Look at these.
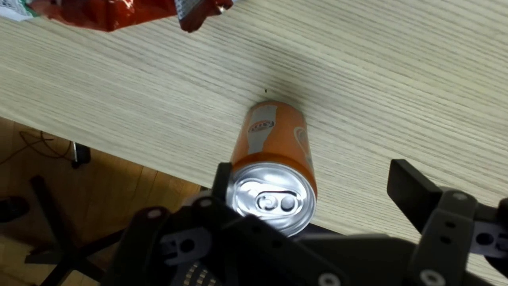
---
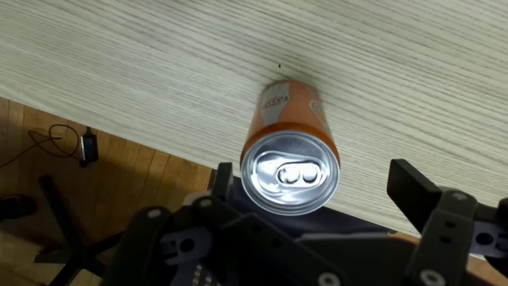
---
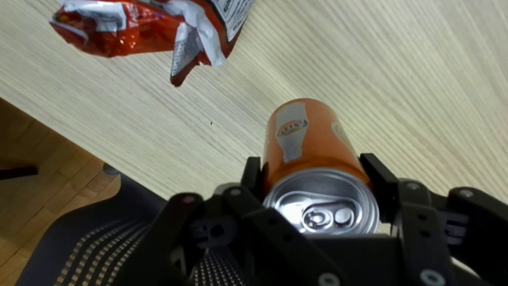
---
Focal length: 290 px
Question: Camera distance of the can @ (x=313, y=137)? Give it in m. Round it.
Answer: 0.15

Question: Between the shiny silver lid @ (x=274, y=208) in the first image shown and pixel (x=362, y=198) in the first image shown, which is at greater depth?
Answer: pixel (x=362, y=198) in the first image shown

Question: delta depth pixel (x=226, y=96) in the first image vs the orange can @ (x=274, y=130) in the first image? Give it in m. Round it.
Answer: 0.06

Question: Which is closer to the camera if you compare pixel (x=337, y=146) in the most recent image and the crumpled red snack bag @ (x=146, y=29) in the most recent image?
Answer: pixel (x=337, y=146) in the most recent image

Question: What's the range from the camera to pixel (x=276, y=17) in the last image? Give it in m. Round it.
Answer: 0.26

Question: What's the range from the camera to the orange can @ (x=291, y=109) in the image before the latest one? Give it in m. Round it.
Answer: 0.17

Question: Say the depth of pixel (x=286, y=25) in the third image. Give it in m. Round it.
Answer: 0.26

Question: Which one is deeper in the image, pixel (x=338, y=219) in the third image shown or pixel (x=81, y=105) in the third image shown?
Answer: pixel (x=81, y=105) in the third image shown

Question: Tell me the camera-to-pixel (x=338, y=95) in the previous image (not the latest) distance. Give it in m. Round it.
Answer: 0.24

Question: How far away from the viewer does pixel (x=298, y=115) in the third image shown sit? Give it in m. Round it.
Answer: 0.17

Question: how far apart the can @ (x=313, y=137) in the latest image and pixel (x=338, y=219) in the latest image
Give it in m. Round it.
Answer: 0.04

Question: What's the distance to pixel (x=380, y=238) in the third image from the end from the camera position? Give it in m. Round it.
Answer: 0.09

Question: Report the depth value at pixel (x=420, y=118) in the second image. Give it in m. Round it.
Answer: 0.24

